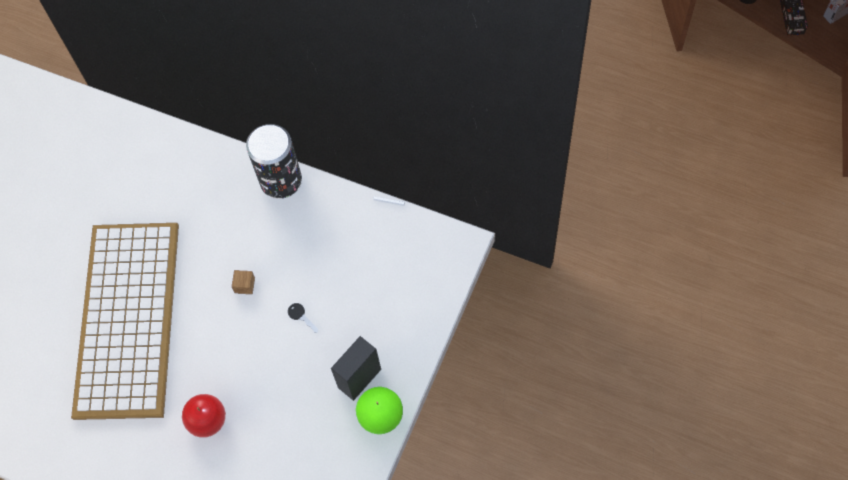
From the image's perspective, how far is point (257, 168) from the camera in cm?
172.5

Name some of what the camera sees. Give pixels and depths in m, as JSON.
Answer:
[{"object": "block", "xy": [243, 282], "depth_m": 1.724}, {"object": "can", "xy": [274, 161], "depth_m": 1.699}]

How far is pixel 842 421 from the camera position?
2.56 meters

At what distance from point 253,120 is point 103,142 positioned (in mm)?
827

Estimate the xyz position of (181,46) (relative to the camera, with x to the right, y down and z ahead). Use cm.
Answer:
(-51.1, -40.8, 248.5)

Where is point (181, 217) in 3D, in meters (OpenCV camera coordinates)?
(-0.371, -0.034, 1.803)

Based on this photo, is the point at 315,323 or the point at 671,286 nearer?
the point at 315,323

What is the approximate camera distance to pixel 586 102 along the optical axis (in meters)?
2.91

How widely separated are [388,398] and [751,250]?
1.39 metres

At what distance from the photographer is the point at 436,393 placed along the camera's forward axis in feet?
8.61

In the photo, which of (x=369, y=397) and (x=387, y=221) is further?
(x=387, y=221)

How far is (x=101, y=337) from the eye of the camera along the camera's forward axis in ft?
5.61

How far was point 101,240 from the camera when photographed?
5.819 ft

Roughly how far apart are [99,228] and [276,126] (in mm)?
320

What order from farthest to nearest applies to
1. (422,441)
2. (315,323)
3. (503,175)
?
(422,441) → (503,175) → (315,323)

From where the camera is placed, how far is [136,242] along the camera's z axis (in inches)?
69.67

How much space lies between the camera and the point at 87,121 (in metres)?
1.88

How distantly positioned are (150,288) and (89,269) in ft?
0.33
